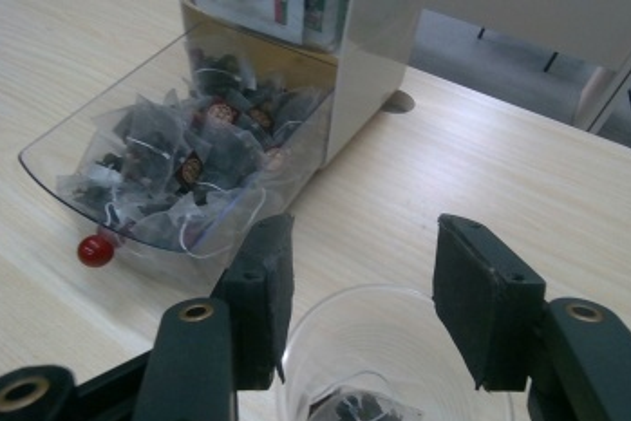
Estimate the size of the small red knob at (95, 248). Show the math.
Physical size: about 1.6 cm
Edges: (95, 235), (95, 266)
Size in the image = 266 - 235 = 31 px
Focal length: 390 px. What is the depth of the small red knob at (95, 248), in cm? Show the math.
Distance from the camera = focal length * physical size / size in the image = 390 * 1.6 / 31 = 20.1 cm
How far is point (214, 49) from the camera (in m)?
0.27
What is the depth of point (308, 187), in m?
0.30
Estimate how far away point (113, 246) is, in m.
0.21
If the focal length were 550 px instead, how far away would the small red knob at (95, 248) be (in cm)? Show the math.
Distance from the camera = focal length * physical size / size in the image = 550 * 1.6 / 31 = 28.4 cm
